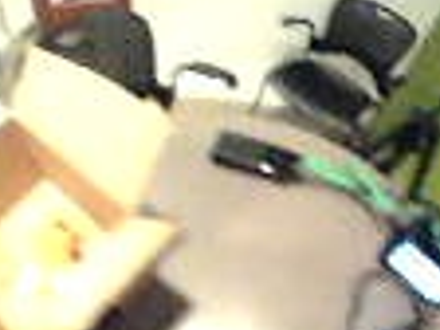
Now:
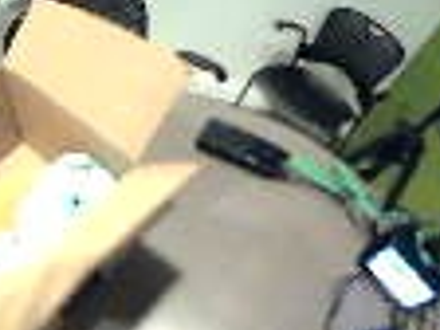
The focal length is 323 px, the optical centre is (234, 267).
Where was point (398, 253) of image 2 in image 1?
[418, 247]
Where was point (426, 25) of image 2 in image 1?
[433, 3]
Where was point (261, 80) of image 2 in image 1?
[274, 79]
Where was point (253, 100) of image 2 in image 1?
[269, 100]
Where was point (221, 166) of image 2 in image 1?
[237, 177]
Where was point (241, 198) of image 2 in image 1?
[258, 206]
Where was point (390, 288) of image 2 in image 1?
[414, 284]
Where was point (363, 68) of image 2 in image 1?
[375, 54]
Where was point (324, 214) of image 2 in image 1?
[341, 212]
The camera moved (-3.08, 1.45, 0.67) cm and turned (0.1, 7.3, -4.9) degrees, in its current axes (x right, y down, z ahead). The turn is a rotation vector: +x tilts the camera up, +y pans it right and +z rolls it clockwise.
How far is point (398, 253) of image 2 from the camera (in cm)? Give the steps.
Match in image 1: (418, 247)
Lens distortion: too large to triangulate
Estimated depth ~ 41.6 cm
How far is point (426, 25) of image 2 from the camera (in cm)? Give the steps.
Match in image 1: (433, 3)
Lens distortion: too large to triangulate
Estimated depth ~ 110.2 cm
